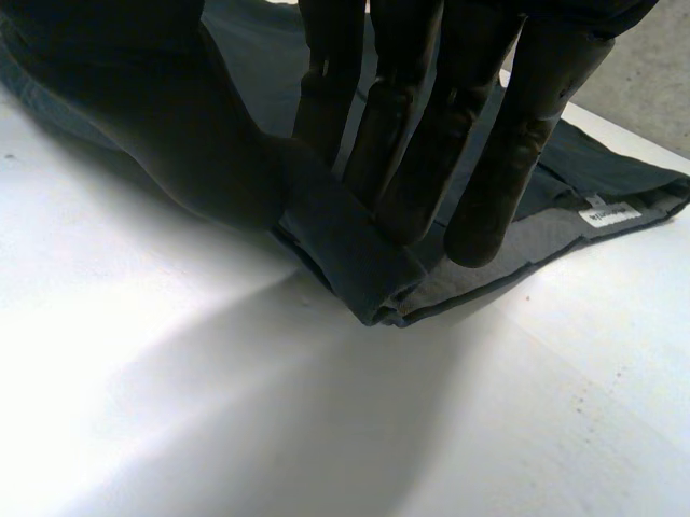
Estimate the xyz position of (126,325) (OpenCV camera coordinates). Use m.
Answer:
(-0.073, 0.024, 0.144)

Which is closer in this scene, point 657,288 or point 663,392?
point 663,392

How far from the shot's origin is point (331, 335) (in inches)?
6.27

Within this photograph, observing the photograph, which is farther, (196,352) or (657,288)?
(657,288)

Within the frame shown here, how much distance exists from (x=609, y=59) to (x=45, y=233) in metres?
0.688

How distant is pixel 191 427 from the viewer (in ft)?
0.410

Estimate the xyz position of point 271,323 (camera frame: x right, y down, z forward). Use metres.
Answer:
(-0.026, 0.025, 0.157)

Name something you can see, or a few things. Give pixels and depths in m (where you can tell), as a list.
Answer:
- small label (609, 215): 0.289 m
- waistband (356, 264)

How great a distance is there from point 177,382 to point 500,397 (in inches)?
4.50

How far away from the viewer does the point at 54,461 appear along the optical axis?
111 millimetres

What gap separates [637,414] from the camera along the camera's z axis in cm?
17.0

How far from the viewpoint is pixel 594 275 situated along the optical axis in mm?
241

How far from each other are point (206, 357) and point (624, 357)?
184 millimetres

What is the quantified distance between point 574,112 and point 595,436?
1.782 ft

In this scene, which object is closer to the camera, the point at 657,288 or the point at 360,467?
the point at 360,467

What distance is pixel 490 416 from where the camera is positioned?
0.492 ft

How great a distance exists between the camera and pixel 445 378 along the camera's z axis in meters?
0.158

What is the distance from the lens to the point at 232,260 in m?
0.176
